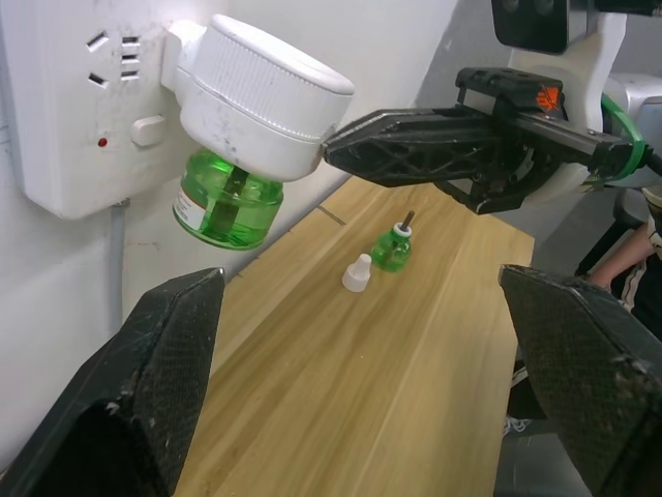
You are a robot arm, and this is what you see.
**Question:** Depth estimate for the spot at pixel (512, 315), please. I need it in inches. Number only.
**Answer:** 3.9

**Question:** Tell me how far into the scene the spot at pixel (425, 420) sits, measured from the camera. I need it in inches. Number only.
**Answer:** 13.9

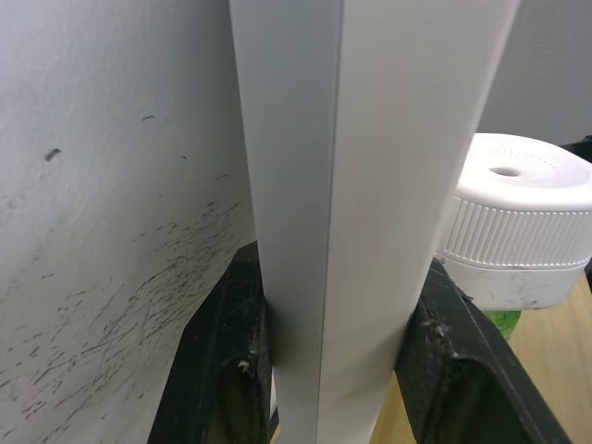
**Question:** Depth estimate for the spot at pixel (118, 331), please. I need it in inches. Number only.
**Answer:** 3.7

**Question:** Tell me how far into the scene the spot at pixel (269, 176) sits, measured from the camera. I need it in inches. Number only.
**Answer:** 2.1

